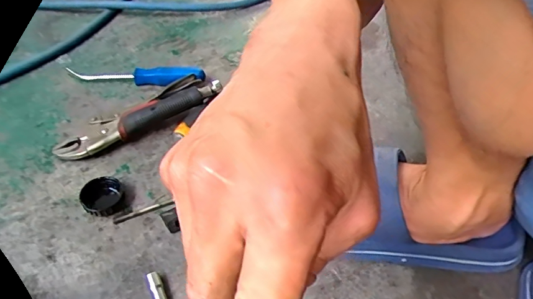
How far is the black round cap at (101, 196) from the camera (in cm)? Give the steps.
Edge pixels: (79, 196), (124, 196)
True span parallel to the image plane ≈ 5.0 cm
Span in pixels = 124 − 79 = 45 px
Focal length ≈ 410 px
Depth = focal length × true span ÷ span in pixels = 410 × 5.0 ÷ 45 = 45.6 cm
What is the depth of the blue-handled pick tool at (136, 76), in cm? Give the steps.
Edge pixels: (73, 76), (205, 76)
True span parallel to the image plane ≈ 19.1 cm
Span in pixels = 205 − 73 = 132 px
Depth = focal length × true span ÷ span in pixels = 410 × 19.1 ÷ 132 = 59.3 cm
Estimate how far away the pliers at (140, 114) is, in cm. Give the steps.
Edge pixels: (62, 159), (222, 84)
True span parallel to the image plane ≈ 22.6 cm
Span in pixels = √((222 − 62)² + (159 − 84)²) = 177 px
Depth = focal length × true span ÷ span in pixels = 410 × 22.6 ÷ 177 = 52.4 cm
